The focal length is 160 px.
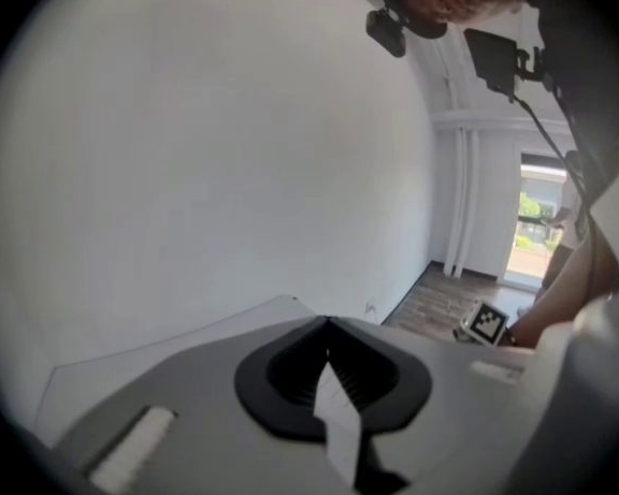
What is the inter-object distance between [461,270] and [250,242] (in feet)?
7.009

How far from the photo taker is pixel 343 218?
58.3cm

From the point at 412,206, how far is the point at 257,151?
105.5cm

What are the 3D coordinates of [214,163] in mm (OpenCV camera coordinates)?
(-206, -177, 301)

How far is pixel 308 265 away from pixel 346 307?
0.351 m

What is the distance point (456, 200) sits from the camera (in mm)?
1275

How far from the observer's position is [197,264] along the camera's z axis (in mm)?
328

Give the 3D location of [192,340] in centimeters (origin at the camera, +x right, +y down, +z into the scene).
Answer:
(-28.2, 22.3, 31.8)

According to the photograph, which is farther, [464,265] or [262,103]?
[464,265]

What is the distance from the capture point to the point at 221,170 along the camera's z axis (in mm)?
315

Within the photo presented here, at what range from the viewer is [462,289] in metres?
1.304

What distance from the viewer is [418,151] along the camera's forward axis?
0.929 meters

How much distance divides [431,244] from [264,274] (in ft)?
6.502

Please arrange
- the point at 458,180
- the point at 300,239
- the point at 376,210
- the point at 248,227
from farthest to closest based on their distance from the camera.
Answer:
the point at 458,180 > the point at 376,210 > the point at 300,239 > the point at 248,227

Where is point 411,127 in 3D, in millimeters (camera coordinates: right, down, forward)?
(660, -804, 802)

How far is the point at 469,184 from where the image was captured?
1.155 metres

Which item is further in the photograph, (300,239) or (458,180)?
(458,180)

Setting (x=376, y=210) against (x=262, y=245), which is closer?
(x=262, y=245)

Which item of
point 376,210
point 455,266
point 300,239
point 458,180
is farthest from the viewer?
point 455,266

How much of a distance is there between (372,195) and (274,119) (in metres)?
0.499

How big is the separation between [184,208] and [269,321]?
331mm

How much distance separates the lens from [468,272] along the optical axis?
1391mm

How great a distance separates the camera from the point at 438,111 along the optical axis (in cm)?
105.5
